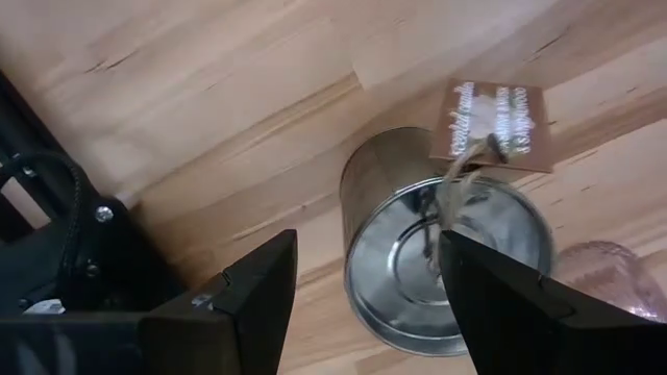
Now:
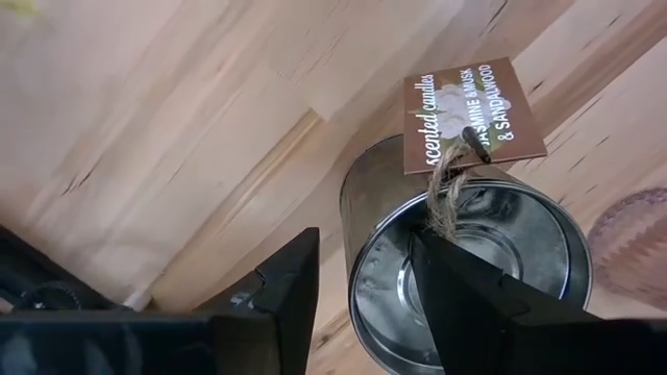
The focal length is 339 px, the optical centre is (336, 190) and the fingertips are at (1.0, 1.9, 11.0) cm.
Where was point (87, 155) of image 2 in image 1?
[125, 42]
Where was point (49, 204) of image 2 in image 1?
[68, 77]
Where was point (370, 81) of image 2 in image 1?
[414, 68]
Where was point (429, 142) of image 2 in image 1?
[458, 136]
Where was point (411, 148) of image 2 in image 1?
[440, 137]
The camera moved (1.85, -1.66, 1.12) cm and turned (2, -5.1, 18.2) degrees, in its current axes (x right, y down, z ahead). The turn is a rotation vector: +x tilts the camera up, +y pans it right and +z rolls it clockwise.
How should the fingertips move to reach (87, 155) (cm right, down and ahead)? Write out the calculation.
Match in image 1: (125, 42)
Lens distortion: small
With the camera's turn undone = (125, 42) rotated by (-2, 5.1, -18.2) degrees = (135, 127)
Disparity in x = 135 - 87 = 48 px
Pixels from centre = 135 - 336 = -201 px
Depth = (focal length * move right - pixels from centre * move ahead) / disparity = (339 * 1.85 - (-201) * 1.12) / 48 = (627.15 - (-225.12)) / 48 = 852.27 / 48 = 17.8 cm
Right of the camera ≈ -13.3 cm
Down from the camera ≈ -1.8 cm
From the fingertips = (right, down, depth) - fingertips = (-13.3, -1.8, 17.8) - (1.0, 1.9, 11.0) = (-14.3, -3.7, 6.8) cm
Would the fingertips close on that exact spot? no
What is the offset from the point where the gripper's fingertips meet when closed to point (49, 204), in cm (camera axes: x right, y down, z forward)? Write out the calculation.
Match in image 1: (68, 77)
Lens distortion: small
With the camera's turn undone = (68, 77) rotated by (-2, 5.1, -18.2) degrees = (97, 175)
Disparity in x = 97 - 49 = 48 px
Pixels from centre = 97 - 336 = -239 px
Depth = (focal length * move right - pixels from centre * move ahead) / disparity = (339 * 1.85 - (-239) * 1.12) / 48 = (627.15 - (-267.68)) / 48 = 894.83 / 48 = 18.6 cm
Right of the camera ≈ -16.0 cm
Down from the camera ≈ 0.8 cm
From the fingertips = (right, down, depth) - fingertips = (-16.0, 0.8, 18.6) - (1.0, 1.9, 11.0) = (-17.0, -1.1, 7.6) cm
Would the fingertips close on that exact spot? no
